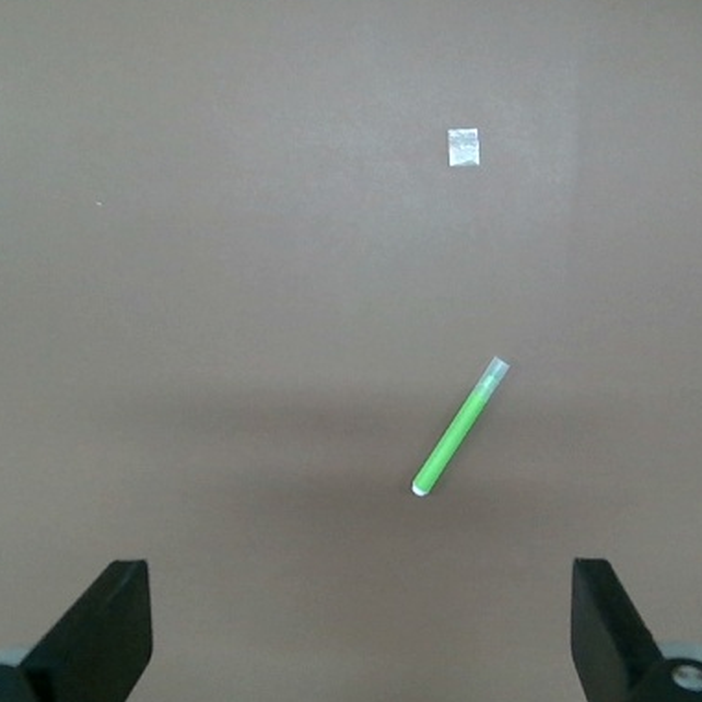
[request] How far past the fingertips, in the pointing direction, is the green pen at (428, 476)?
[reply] 41.5 cm
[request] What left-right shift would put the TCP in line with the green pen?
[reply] 2.7 cm to the right
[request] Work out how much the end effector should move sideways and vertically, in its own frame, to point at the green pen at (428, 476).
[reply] 2.7 cm to the right and 11.6 cm down
